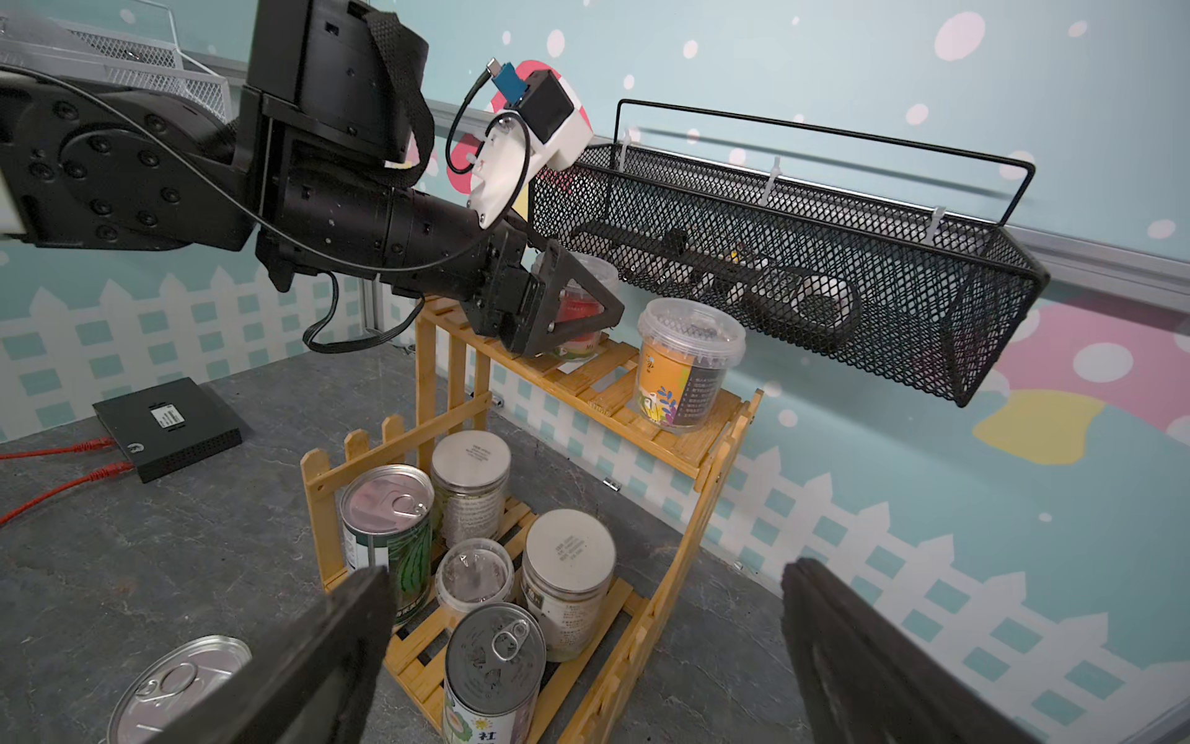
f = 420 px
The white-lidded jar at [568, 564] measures seven centimetres across.
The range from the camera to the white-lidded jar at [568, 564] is thirty-seven centimetres.
